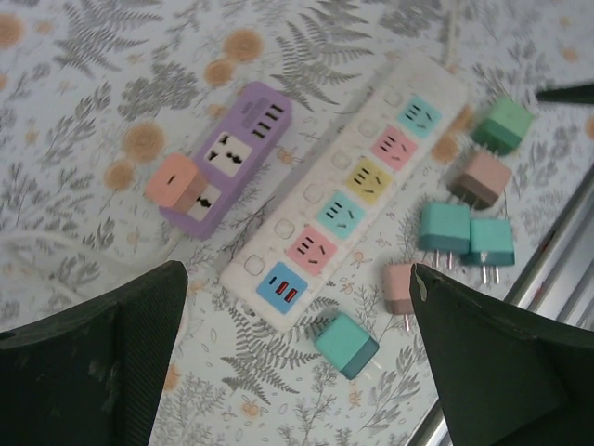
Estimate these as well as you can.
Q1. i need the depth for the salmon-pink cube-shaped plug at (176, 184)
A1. 28.6 cm.

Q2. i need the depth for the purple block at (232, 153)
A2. 33.7 cm.

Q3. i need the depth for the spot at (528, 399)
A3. 7.1 cm.

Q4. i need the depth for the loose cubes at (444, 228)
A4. 33.8 cm.

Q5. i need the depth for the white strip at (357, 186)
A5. 33.7 cm.

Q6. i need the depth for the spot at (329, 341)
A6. 31.8 cm.

